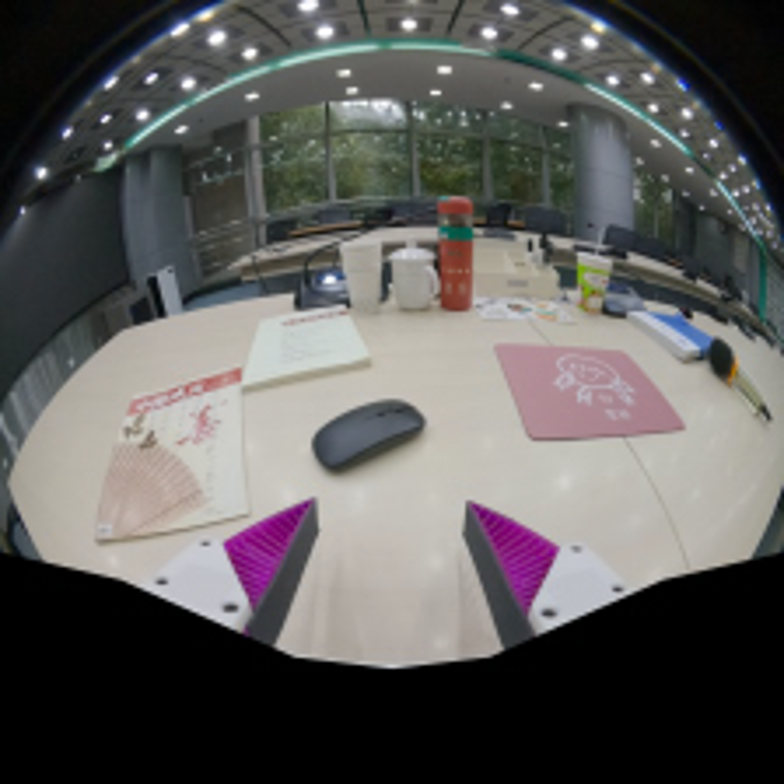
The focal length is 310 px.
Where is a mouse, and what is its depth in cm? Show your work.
Position in the image: (362, 435)
Endpoints: (316, 456), (413, 407)
Size in pixels = √((413 - 316)² + (456 - 407)²) = 109 px
Physical size ≈ 10.5 cm
Depth = focal length × physical size / size in pixels = 310 × 10.5 / 109 = 29.9 cm
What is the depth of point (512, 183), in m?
4.337
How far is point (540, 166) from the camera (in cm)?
406.6
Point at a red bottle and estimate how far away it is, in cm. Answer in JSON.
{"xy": [456, 215], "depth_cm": 47.6}
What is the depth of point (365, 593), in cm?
17.3
